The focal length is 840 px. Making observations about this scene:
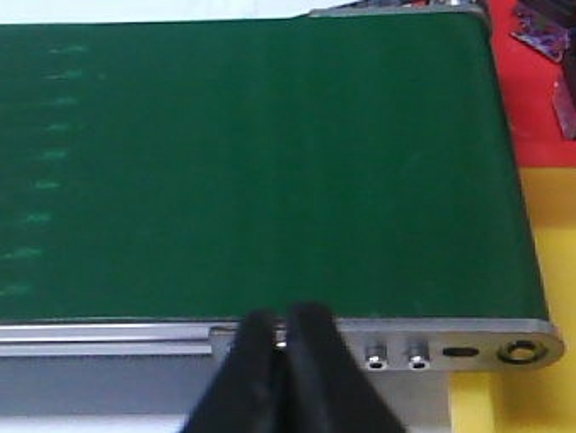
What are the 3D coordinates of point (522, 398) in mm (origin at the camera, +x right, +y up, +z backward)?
(90, -69, -330)

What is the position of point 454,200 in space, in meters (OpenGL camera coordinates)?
(0.060, 0.006, -0.303)

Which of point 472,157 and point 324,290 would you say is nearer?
point 324,290

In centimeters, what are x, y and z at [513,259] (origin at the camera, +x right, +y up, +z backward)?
(7.6, -1.4, -28.7)

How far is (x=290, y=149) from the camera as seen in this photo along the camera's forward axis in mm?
320

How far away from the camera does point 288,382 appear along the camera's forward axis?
93 mm

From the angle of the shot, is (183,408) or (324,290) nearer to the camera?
(324,290)

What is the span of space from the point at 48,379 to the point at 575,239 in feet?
0.755

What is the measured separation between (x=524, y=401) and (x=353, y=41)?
0.520 feet

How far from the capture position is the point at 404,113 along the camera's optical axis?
32.8 centimetres

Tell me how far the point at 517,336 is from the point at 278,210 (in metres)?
0.091

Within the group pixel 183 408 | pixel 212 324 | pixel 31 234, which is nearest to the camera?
pixel 212 324

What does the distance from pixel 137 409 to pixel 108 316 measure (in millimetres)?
69

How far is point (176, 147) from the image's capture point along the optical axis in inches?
12.72

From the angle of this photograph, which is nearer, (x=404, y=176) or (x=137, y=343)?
(x=137, y=343)

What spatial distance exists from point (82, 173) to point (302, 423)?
246mm

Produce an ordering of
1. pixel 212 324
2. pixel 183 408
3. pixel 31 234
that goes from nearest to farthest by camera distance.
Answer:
pixel 212 324
pixel 31 234
pixel 183 408

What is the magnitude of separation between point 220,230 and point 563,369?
147 mm

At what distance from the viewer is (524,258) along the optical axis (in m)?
0.288

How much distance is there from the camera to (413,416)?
332 mm

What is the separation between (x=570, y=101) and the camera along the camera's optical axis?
0.388m

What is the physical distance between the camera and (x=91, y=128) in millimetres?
330

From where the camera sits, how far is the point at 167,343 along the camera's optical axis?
284 millimetres
